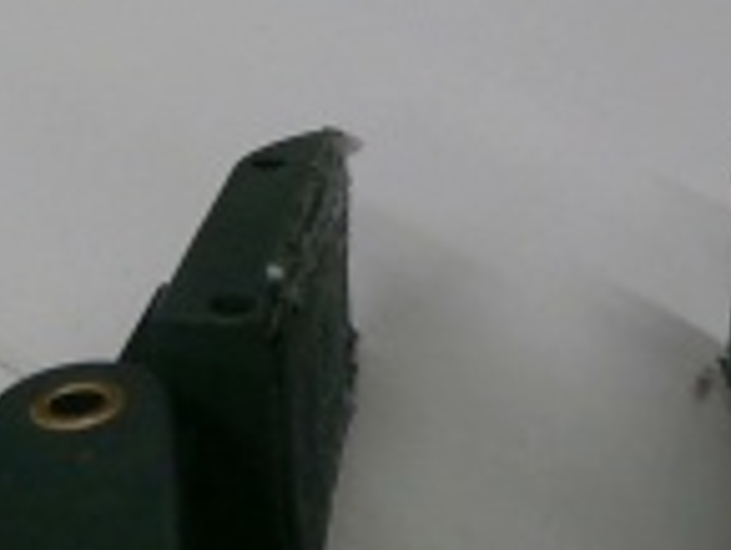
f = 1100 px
camera depth of pixel (299, 7) = 5.9 inches.
straight-line distance pixel (269, 68) to pixel (299, 7) = 0.5 inches.
pixel (194, 7) observed depth = 5.9 inches.
